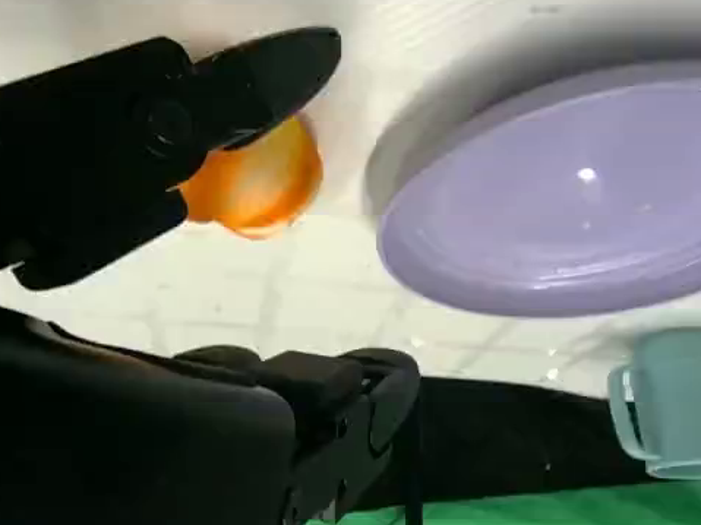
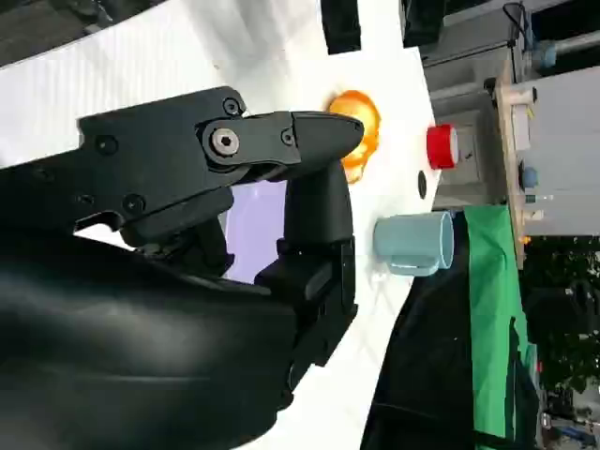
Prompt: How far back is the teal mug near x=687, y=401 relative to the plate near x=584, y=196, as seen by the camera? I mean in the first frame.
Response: 0.123 m

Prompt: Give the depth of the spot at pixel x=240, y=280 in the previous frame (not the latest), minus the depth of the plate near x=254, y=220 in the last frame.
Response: 0.064 m

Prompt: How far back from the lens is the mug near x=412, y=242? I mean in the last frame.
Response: 0.481 m

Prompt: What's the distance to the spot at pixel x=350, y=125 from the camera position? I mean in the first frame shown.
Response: 0.242 m

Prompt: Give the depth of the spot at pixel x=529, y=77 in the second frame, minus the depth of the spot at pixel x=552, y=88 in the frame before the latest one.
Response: 2.013 m

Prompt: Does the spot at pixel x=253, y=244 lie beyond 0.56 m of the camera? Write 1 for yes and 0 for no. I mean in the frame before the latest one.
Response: 0

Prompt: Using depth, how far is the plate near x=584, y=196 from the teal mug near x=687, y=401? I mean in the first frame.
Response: 0.212 m

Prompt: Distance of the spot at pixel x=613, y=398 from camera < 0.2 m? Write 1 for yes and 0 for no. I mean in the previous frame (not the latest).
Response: 0

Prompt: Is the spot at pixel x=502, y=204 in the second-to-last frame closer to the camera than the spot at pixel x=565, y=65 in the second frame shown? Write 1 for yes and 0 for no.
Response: 1

